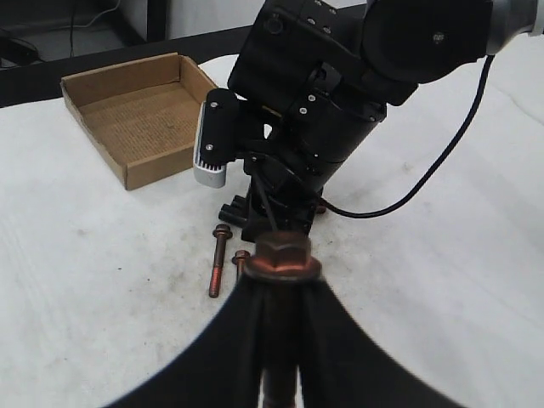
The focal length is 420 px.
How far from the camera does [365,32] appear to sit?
0.256 metres

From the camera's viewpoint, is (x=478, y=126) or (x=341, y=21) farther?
(x=478, y=126)

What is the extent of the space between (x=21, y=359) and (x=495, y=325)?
44.2 centimetres

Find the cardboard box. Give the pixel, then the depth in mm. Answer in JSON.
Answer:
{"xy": [153, 166], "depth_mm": 438}

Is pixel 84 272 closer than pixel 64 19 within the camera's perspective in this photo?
Yes

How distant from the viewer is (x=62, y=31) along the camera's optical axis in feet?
5.704

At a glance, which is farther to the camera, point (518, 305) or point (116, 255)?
point (518, 305)

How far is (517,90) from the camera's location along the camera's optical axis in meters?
0.715

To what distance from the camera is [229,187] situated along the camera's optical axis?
0.482m

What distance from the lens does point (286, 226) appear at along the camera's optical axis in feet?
1.090

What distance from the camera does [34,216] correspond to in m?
0.400

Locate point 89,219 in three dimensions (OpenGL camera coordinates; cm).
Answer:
(-17.8, -3.3, -41.1)

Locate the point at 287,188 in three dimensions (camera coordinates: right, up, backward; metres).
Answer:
(0.012, -0.002, -0.336)

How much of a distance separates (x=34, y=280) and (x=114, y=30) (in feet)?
5.583

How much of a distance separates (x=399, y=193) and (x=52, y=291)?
0.404 meters

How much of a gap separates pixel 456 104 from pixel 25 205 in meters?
0.652

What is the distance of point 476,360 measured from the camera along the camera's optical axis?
413 mm

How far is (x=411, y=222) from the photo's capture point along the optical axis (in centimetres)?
51.5
